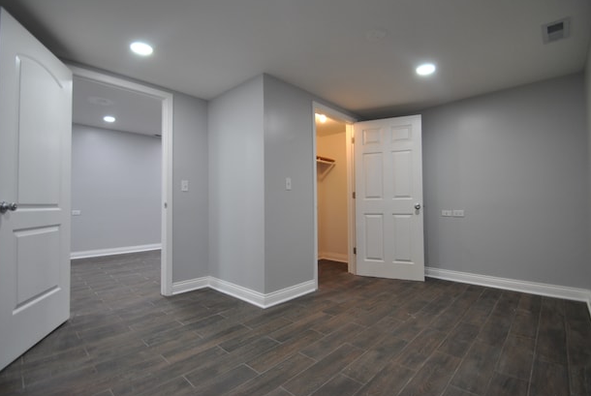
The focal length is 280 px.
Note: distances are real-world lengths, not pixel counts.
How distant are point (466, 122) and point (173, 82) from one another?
347cm

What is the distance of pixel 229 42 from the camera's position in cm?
229

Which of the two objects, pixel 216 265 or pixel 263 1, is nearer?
pixel 263 1

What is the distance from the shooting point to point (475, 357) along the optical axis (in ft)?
5.90

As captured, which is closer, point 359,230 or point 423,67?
point 423,67

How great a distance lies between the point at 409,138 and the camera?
12.1 feet

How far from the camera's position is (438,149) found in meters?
3.76

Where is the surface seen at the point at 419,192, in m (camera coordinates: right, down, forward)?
(1.59, -0.07, 3.61)

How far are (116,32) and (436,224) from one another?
394 cm

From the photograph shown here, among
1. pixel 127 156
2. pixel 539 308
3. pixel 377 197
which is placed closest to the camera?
pixel 539 308

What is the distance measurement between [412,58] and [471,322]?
7.65 ft

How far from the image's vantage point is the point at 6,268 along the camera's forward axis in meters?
1.75

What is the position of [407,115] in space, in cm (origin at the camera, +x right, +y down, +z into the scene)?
(157, -116, 397)

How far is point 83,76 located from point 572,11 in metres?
3.89

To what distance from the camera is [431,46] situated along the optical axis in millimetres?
2373

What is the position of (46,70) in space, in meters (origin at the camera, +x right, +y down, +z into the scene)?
(-1.82, -0.94, 2.11)

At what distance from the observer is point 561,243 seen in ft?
9.59

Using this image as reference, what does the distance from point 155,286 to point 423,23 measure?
3.77 metres

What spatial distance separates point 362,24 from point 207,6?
42.7 inches

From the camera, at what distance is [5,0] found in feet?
5.99

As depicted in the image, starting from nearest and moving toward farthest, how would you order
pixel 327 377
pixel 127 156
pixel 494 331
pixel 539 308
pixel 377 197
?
1. pixel 327 377
2. pixel 494 331
3. pixel 539 308
4. pixel 377 197
5. pixel 127 156

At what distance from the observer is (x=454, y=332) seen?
2151mm
